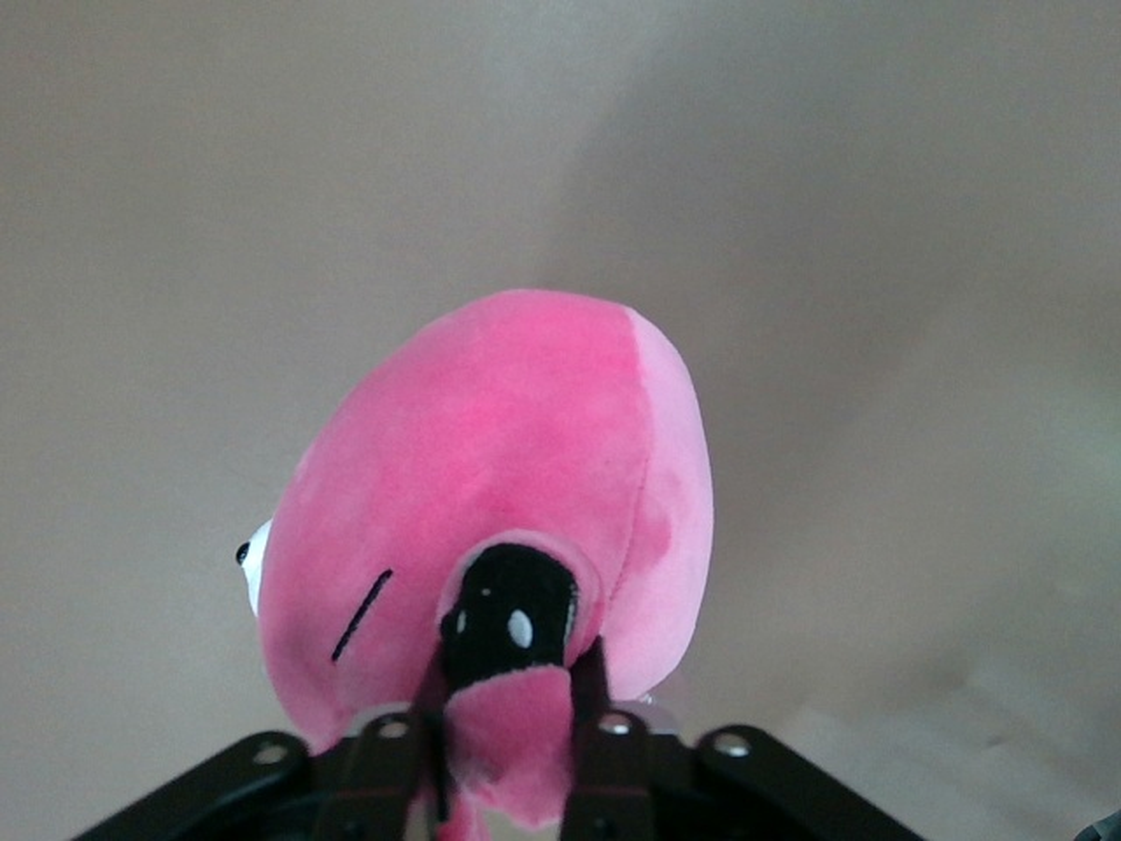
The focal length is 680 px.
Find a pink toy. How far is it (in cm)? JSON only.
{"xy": [500, 503], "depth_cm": 15.9}
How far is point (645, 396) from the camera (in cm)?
17.3
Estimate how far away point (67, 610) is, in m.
0.57
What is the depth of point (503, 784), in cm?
12.0
